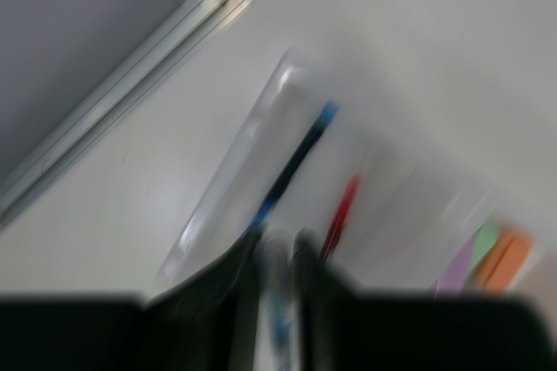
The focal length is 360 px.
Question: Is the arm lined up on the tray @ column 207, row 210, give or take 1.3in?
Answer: No

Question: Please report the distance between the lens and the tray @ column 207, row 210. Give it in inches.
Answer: 7.5in

